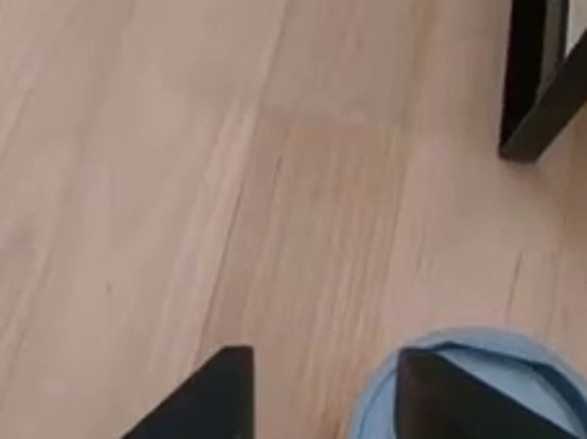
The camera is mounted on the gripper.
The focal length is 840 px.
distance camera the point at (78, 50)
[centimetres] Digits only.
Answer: 26.0
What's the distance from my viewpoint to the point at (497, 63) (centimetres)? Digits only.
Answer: 27.2
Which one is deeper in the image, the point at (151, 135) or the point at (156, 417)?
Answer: point at (151, 135)
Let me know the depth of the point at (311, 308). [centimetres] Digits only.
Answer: 23.6
